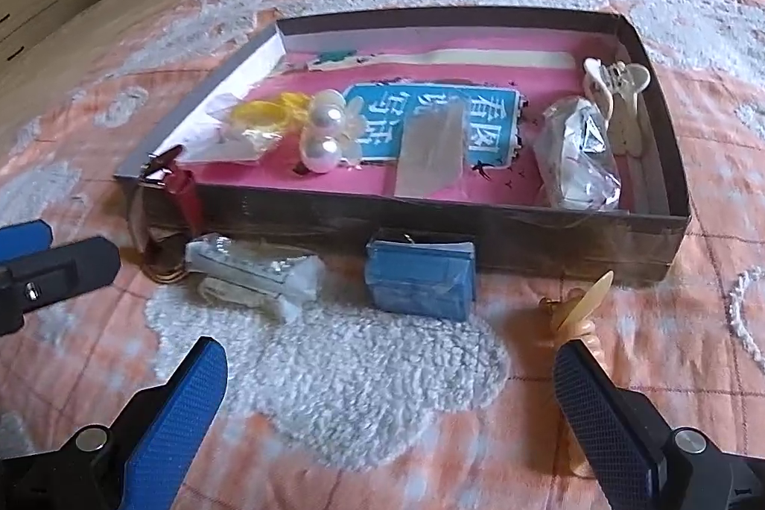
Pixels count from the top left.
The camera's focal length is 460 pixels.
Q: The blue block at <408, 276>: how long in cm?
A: approximately 4.3cm
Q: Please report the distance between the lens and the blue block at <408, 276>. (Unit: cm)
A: approximately 17.7cm
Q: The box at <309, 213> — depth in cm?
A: approximately 20.3cm
